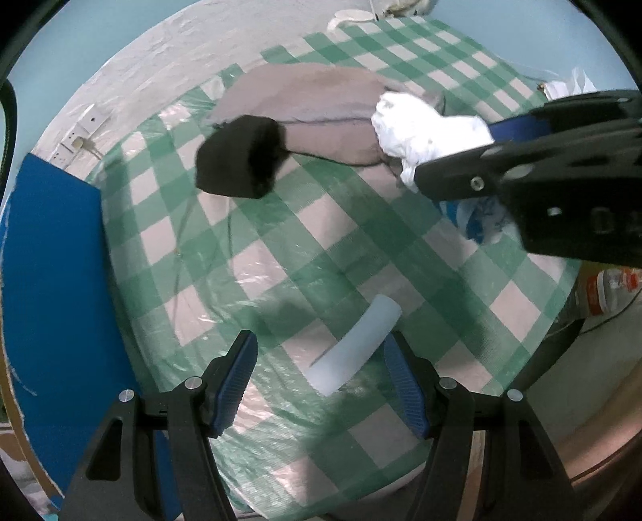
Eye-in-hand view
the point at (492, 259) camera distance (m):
0.145
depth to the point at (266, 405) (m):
0.134
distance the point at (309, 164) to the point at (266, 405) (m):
0.177
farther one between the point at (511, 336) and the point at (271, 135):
point at (271, 135)
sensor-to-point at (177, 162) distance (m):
0.185
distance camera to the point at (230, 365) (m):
0.085
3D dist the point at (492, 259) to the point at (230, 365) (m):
0.175
